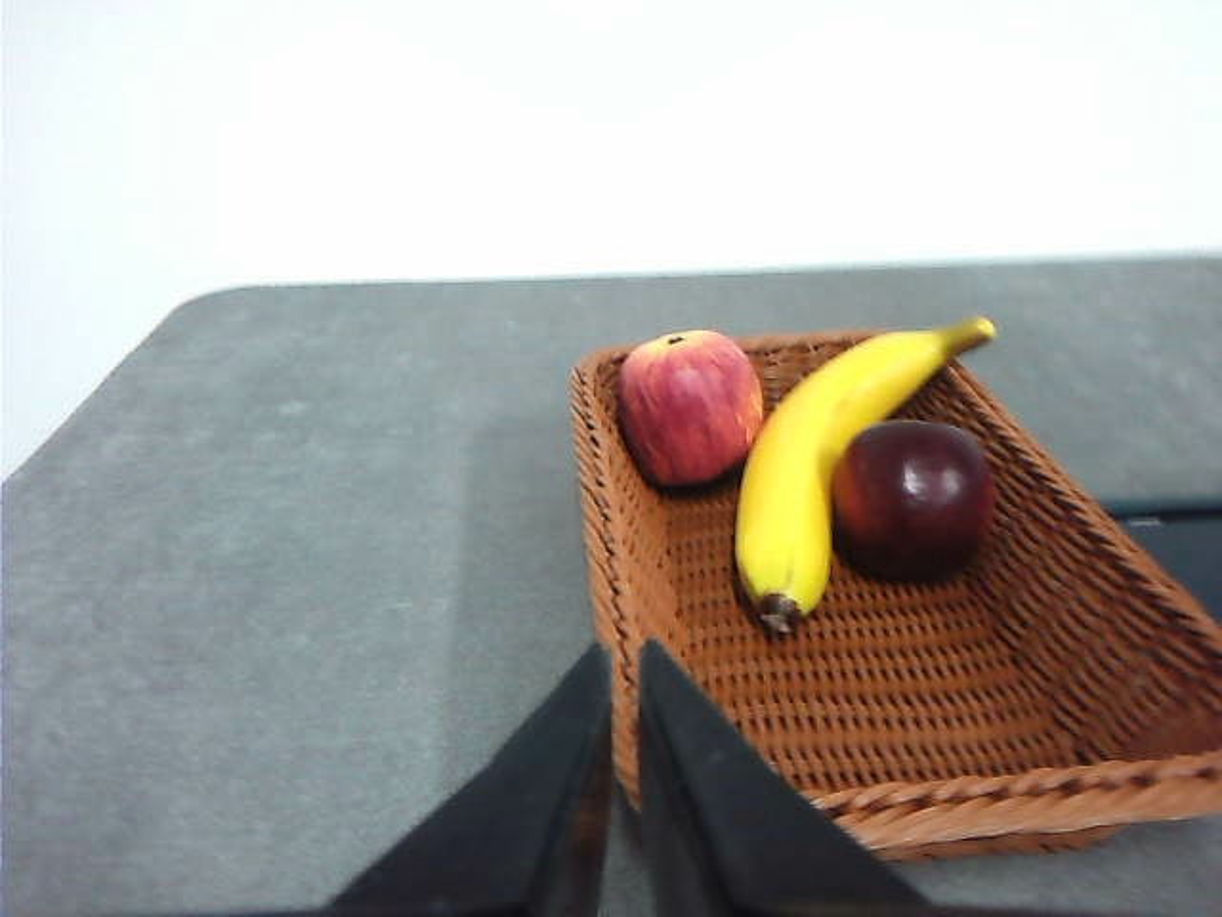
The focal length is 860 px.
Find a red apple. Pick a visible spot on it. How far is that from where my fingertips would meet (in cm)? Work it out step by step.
Where the fingertips would meet: pixel (632, 667), depth ≈ 12.3 cm
Red apple: pixel (690, 402), depth ≈ 39.6 cm
Forward = object depth − fingertip depth = 39.6 − 12.3 = 27.3 cm
Right of the fingertips ≈ 2.9 cm
Down from the fingertips ≈ -5.6 cm
Straight-line distance = √(forward² + right² + down²) = √(27.3² + 2.9² + (-5.6)²) = 28.0 cm
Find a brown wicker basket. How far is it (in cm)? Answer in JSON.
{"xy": [955, 707], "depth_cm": 31.7}
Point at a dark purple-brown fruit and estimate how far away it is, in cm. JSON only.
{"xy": [911, 497], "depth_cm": 34.5}
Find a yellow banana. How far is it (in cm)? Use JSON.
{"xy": [812, 469], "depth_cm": 38.0}
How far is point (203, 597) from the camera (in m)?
0.386
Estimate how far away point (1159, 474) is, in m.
0.469
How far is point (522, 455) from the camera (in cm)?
48.8
